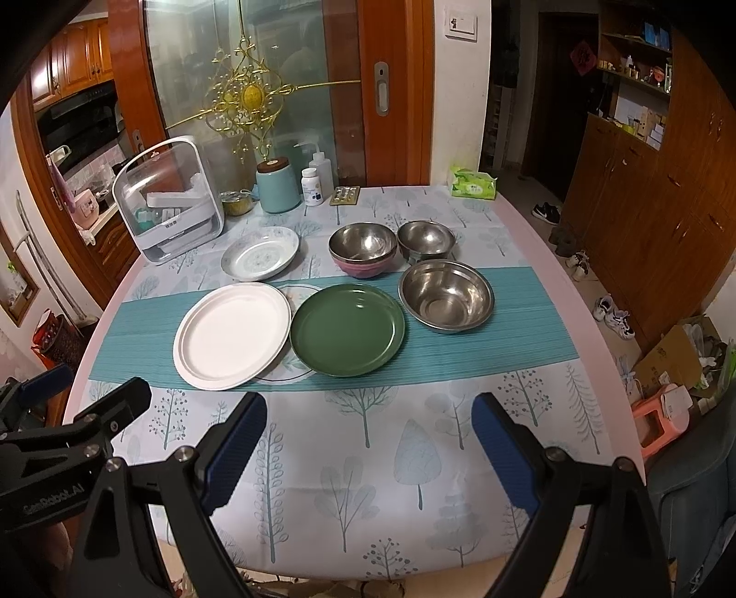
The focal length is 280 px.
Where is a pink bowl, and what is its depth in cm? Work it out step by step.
Position in the image: (359, 271)
Opposite edges: (340, 268), (392, 261)
Size in pixels = √((392 - 340)² + (268 - 261)²) = 52 px
True size ≈ 8.9 cm
Distance = focal length · true size / size in pixels = 280 · 8.9 / 52 = 47.9 cm
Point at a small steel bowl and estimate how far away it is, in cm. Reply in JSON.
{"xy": [448, 296], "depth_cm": 46.7}
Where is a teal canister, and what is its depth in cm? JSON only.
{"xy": [274, 175], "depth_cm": 61.3}
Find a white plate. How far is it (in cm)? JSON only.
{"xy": [233, 333], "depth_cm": 44.6}
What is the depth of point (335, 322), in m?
0.446
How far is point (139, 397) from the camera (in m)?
0.102
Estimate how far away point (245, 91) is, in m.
0.521
